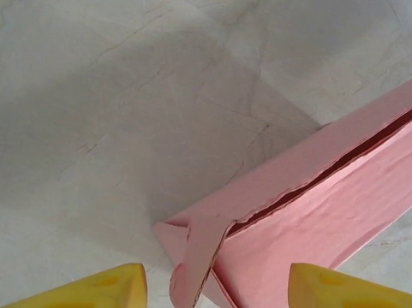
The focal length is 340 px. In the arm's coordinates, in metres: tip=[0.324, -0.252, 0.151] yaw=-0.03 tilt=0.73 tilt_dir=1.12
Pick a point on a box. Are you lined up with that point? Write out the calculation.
Box: pixel (347, 188)
Going straight down, the gripper lands at: (207, 278)
Offset right in the picture ≈ 0.065 m
Offset up in the picture ≈ 0.029 m
Picture right, in the arm's axes = (cos(yaw), sin(yaw)) = (cos(-0.03), sin(-0.03)) = (1.000, -0.030)
Picture up, in the arm's axes = (-sin(yaw), cos(yaw)) = (0.030, 1.000)
Move = offset right × picture right + offset up × picture up = 0.065 × (1.000, -0.030) + 0.029 × (0.030, 1.000) = (0.066, 0.027) m
Goal = tip + move = (0.324, -0.252) + (0.066, 0.027) = (0.390, -0.225) m
Distance to move = √(0.066² + 0.027²) = 0.071 m
Lined up (within 0.02 m)? 0.071 ≥ 0.02, so no
